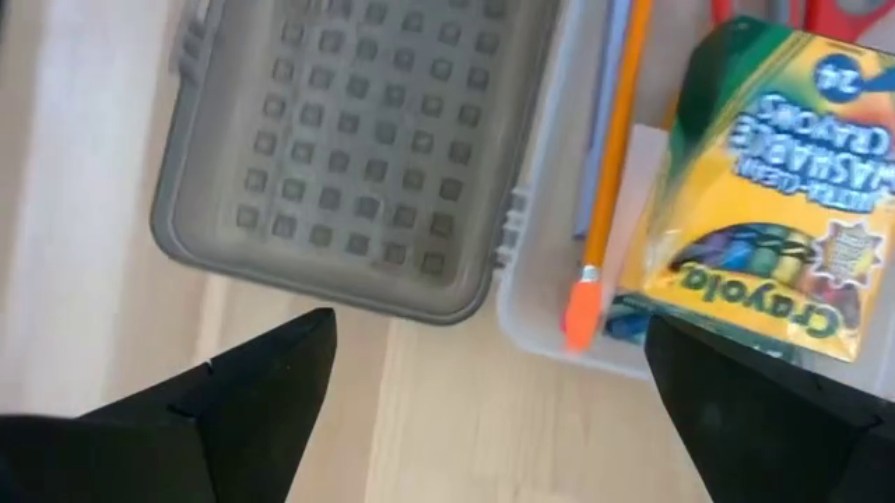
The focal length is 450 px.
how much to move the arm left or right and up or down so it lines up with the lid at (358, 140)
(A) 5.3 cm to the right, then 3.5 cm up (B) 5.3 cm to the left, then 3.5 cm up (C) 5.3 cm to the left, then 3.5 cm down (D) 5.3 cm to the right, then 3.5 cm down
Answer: (B) 5.3 cm to the left, then 3.5 cm up
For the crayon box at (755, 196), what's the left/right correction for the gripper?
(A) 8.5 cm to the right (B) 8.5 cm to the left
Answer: (A) 8.5 cm to the right
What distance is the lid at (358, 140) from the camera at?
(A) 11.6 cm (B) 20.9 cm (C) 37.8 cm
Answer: (B) 20.9 cm
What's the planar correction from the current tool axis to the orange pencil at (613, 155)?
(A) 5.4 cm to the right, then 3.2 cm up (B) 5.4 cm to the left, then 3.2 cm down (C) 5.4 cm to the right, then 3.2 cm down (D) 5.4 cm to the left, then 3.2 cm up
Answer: (A) 5.4 cm to the right, then 3.2 cm up
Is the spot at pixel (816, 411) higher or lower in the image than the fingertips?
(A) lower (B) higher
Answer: (A) lower
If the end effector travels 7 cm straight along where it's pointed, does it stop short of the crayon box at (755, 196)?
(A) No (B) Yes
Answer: (A) No
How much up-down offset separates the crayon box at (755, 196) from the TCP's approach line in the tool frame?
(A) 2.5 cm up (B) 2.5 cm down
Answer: (A) 2.5 cm up
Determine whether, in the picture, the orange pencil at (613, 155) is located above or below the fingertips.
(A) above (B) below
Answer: (A) above
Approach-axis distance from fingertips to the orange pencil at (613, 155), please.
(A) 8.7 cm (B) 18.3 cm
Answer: (A) 8.7 cm
